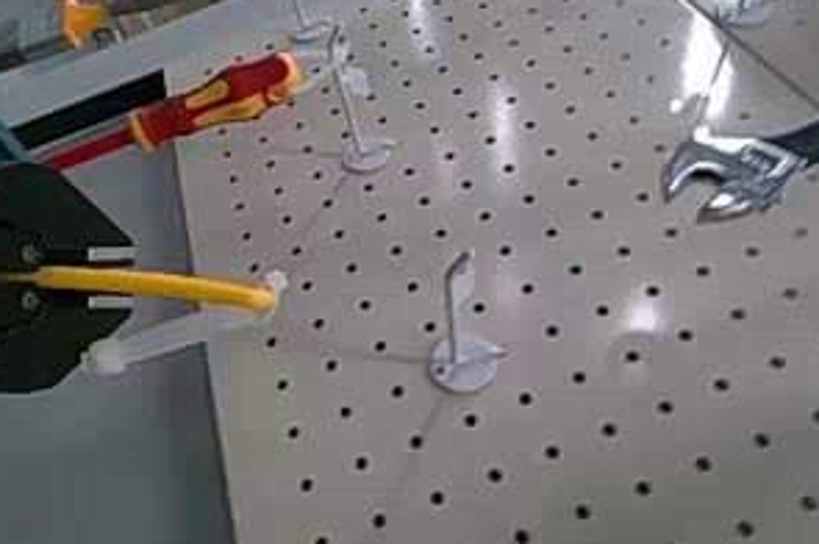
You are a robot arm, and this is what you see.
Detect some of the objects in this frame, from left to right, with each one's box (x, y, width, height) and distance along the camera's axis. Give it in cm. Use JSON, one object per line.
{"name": "orange gray tool", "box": [47, 53, 256, 116], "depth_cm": 33.2}
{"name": "white metal hook", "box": [430, 250, 75, 144], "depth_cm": 30.8}

